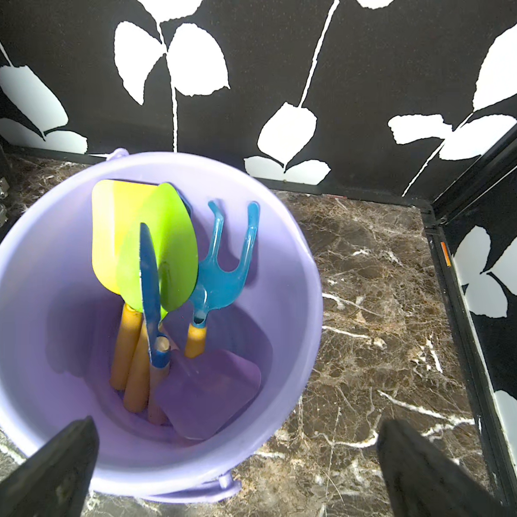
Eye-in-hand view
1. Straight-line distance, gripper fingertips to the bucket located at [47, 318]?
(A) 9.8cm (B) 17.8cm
(B) 17.8cm
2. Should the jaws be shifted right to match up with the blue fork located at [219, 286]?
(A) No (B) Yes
(A) No
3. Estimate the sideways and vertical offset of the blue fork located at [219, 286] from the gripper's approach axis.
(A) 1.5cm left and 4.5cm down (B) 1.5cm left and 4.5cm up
(A) 1.5cm left and 4.5cm down
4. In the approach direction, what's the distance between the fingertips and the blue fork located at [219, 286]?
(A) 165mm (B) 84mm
(A) 165mm
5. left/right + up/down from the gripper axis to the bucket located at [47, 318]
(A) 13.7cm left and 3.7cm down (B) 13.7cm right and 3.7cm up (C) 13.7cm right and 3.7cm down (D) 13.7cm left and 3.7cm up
(A) 13.7cm left and 3.7cm down
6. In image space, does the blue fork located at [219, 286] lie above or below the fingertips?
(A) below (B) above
(B) above
